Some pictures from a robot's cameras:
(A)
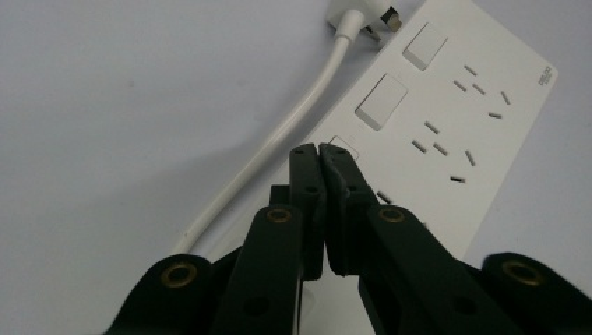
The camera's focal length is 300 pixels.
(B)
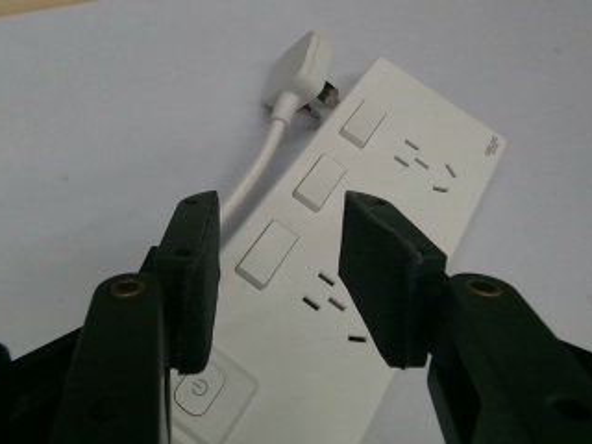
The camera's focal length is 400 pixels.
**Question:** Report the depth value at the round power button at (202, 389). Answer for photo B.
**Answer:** Approx. 5.6 in

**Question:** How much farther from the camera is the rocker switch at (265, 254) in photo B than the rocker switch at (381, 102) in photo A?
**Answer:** 1.1 in

